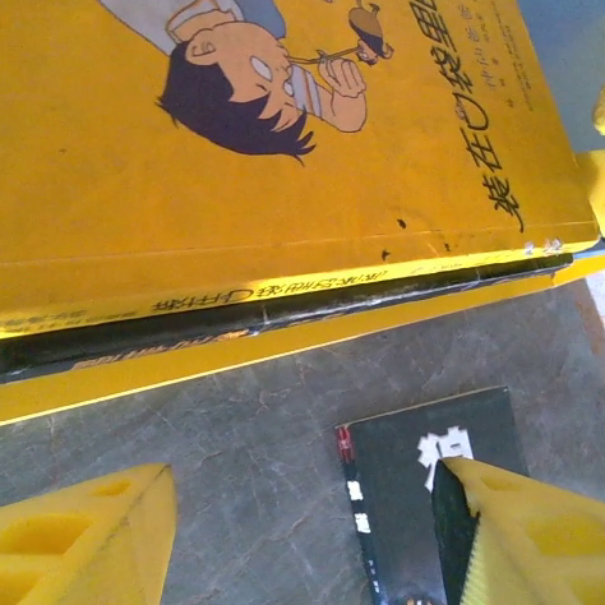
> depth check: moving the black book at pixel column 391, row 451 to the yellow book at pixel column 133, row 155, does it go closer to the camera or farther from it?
closer
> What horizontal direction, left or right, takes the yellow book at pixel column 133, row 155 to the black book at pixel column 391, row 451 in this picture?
right
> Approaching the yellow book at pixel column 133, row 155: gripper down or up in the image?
up
